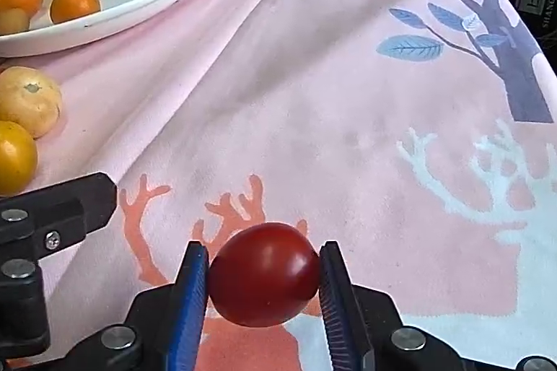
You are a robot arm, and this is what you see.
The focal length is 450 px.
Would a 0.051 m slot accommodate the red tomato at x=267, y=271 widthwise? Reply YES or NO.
YES.

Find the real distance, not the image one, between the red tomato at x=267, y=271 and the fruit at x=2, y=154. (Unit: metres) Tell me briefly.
Around 0.156 m.

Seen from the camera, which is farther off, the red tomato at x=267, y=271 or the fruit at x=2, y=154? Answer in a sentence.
The fruit lies farther out.

